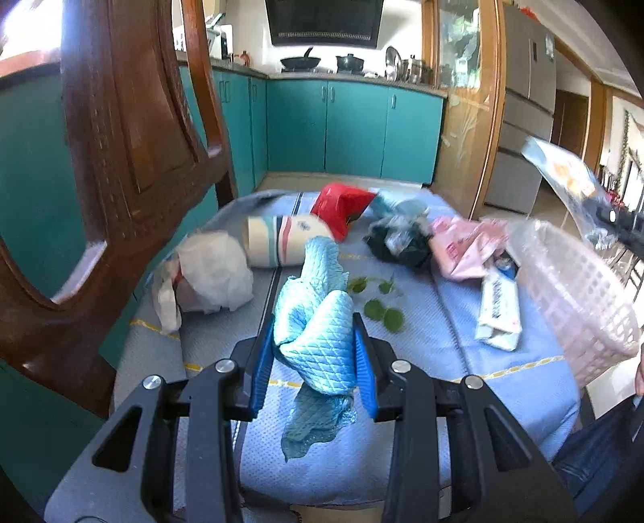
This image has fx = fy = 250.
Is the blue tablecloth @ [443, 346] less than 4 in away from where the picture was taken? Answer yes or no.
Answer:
No
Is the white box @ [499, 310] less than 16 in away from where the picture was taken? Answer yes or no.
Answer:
Yes
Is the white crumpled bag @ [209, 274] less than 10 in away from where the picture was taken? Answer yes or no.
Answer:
Yes
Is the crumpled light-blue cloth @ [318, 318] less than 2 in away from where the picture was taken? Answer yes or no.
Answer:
No
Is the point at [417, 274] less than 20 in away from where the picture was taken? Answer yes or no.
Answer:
Yes
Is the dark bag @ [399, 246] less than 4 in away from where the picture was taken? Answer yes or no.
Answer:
No
